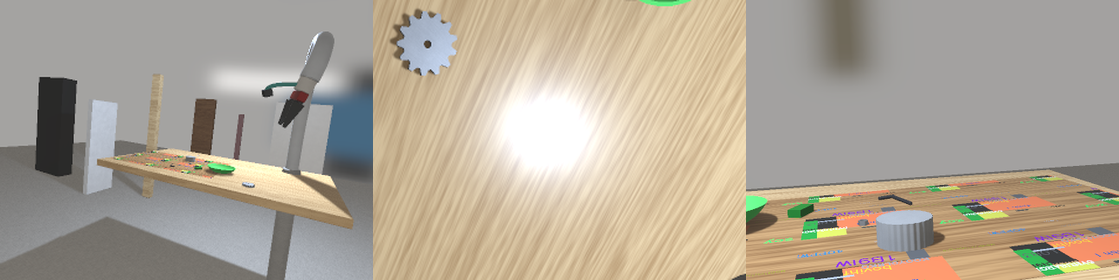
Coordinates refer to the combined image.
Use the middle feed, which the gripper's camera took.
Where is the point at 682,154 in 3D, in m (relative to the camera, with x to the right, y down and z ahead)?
(0.107, 0.018, 0.436)

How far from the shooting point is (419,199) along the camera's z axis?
0.321 m

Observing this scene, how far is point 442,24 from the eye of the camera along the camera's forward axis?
299 millimetres

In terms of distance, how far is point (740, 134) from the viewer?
46.2 centimetres

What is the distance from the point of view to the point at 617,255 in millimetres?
430

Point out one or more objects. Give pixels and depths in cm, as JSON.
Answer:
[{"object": "gear", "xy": [435, 40], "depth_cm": 29.8}]

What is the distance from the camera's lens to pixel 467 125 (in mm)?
330

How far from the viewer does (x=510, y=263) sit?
376 millimetres

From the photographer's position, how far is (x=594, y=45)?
0.370m

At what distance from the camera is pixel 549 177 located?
1.234 ft
